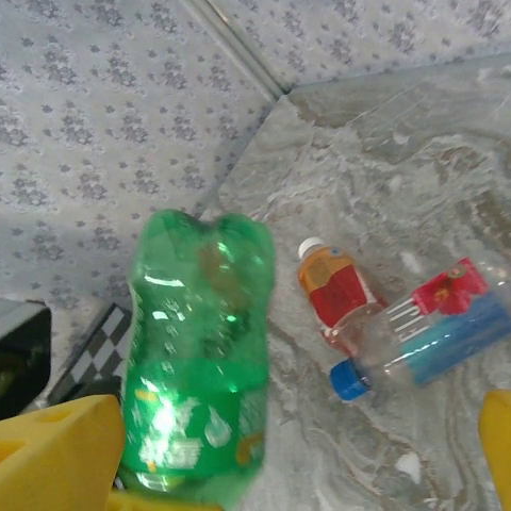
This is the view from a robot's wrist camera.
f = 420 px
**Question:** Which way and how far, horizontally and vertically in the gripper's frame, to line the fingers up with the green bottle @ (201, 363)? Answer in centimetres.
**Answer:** Left by 3.6 cm / down by 3.0 cm.

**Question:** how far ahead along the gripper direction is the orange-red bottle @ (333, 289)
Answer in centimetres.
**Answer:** 24.6 cm.

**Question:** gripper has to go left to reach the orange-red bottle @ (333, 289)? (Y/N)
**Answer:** N.

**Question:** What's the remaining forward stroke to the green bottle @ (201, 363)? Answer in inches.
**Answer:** 2.1 in.

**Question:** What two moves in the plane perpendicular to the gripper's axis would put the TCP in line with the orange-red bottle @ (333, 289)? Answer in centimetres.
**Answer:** Right by 3.2 cm / down by 10.9 cm.

